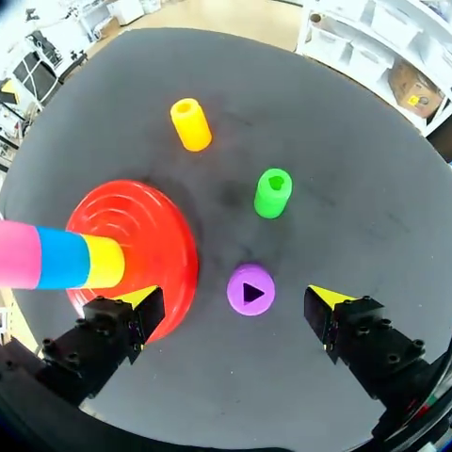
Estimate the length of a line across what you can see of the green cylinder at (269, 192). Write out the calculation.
Physical span: about 2.3 cm
Edges: (257, 190), (289, 197)
Apparent span = sqrt((289 - 257)^2 + (197 - 190)^2) = 33 px
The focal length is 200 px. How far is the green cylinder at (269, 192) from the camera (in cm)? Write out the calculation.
Depth = focal length * physical span / apparent span = 200 * 2.3 / 33 = 13.9 cm
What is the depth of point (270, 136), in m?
0.196
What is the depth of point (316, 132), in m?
0.195
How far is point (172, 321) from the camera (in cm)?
15.3
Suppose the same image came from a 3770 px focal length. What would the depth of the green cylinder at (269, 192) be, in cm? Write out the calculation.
Depth = focal length * physical span / apparent span = 3770 * 2.3 / 33 = 262.8 cm
